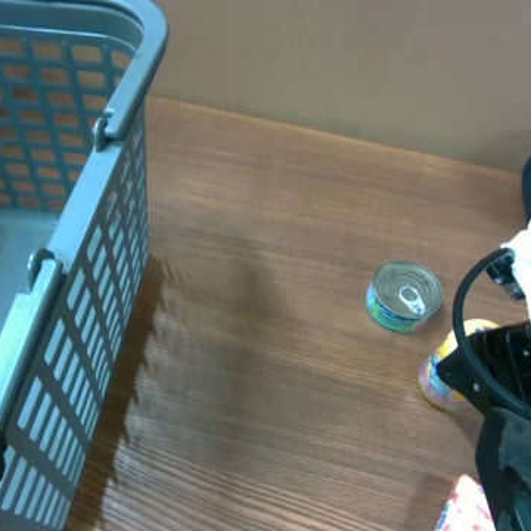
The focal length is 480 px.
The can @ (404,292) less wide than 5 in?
yes
